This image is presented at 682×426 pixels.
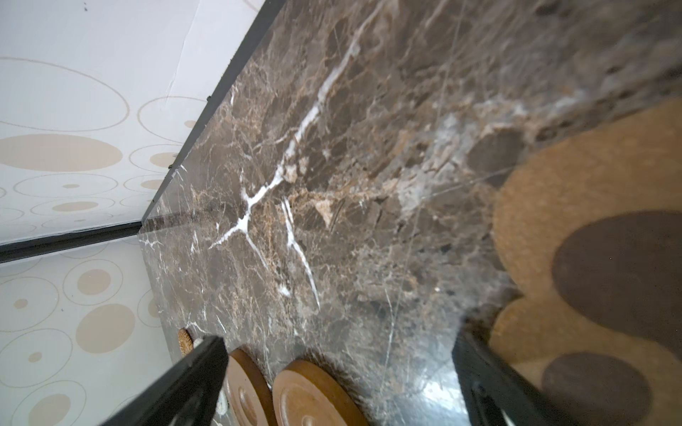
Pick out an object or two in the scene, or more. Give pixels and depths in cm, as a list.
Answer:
- paw coaster (590, 258): 6.8 cm

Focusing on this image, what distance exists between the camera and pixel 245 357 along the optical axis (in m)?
0.251

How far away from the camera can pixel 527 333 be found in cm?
8.0

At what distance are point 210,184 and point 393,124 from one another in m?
0.209

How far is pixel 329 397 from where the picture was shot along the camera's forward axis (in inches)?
5.88

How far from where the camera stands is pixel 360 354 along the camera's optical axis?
0.138 m

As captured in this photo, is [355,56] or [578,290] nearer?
[578,290]

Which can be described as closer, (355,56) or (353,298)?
(355,56)

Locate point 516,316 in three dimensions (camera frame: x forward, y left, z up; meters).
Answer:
(0.082, -0.060, -0.034)

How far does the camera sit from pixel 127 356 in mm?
610

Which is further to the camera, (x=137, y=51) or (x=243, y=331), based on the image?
(x=243, y=331)

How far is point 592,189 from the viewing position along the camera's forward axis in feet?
0.213

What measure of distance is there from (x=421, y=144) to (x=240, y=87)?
0.474 ft

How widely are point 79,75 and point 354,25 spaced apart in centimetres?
23.5

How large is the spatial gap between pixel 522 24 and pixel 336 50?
0.073m

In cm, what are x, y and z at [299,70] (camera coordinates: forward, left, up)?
(13.1, 2.3, 7.2)

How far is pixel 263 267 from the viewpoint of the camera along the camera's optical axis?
19.7 cm

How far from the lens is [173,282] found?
17.04 inches
